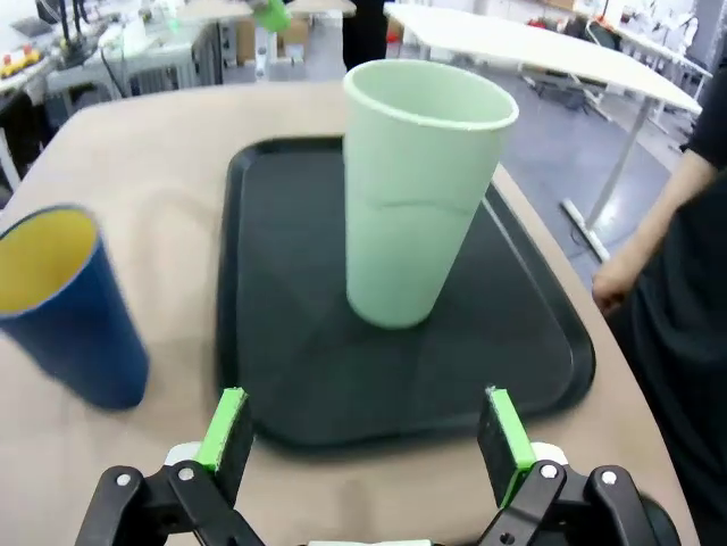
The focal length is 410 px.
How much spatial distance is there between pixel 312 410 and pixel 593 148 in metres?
3.080

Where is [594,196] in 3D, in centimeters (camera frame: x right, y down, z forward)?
(135.2, -50.8, 211.0)

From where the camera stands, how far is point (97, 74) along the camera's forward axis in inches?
44.04

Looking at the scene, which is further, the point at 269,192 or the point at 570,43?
the point at 570,43

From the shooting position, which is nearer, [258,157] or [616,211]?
[258,157]

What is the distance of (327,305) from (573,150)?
9.192 ft

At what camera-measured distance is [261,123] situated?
0.478 m

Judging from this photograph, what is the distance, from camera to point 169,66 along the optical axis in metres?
1.240

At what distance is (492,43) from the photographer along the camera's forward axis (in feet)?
3.129

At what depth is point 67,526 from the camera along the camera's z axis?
6.45 inches

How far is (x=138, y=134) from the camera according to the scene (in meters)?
0.449

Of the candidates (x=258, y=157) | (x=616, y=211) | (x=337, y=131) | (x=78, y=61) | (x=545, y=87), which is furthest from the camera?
(x=545, y=87)

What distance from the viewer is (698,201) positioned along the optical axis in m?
0.287

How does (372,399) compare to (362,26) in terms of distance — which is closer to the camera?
(372,399)

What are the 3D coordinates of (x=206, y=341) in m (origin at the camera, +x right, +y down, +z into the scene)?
(-0.109, 0.040, 0.264)

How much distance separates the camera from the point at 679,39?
3567mm

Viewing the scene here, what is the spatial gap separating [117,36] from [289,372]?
149.8 centimetres

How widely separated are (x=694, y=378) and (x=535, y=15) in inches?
148.83

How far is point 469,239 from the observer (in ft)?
1.160

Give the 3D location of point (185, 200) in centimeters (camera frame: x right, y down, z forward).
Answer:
(-17.2, -7.9, 36.2)

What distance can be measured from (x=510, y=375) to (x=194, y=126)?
459 millimetres

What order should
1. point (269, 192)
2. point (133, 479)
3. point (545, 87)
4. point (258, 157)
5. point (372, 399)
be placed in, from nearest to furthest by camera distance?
point (133, 479) < point (372, 399) < point (269, 192) < point (258, 157) < point (545, 87)

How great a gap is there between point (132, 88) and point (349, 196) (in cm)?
162.4
